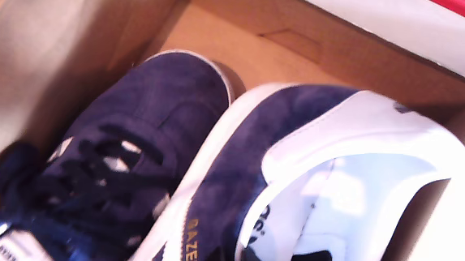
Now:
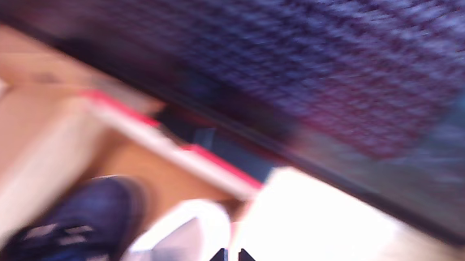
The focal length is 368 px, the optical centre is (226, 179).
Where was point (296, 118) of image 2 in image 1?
out of view
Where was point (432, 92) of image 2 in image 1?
out of view
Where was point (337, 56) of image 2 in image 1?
out of view
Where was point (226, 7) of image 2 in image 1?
out of view
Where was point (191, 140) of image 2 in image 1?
out of view
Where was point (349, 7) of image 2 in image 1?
out of view
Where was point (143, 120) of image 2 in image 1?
out of view
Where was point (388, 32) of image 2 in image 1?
out of view
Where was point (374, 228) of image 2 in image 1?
out of view
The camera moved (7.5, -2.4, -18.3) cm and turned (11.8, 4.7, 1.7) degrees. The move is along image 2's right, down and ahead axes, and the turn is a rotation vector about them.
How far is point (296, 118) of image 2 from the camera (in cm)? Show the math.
Same point in image 1: out of view, so can't triangulate
Depth ≈ 29.5 cm
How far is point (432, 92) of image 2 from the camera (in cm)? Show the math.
Same point in image 1: out of view, so can't triangulate
Depth ≈ 21.6 cm
